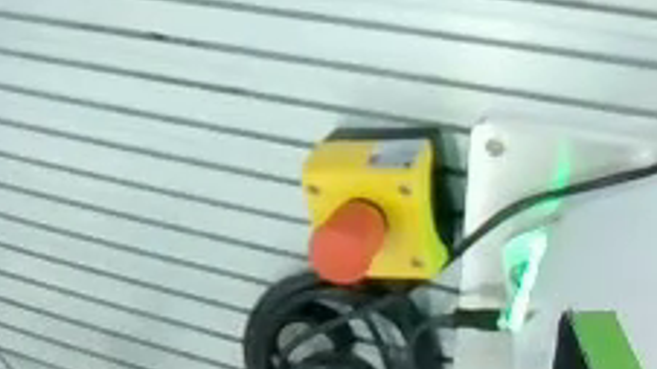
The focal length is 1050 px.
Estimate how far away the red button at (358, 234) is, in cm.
60.0
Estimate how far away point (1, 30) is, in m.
0.753
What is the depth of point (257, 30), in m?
0.658
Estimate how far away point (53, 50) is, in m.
0.740
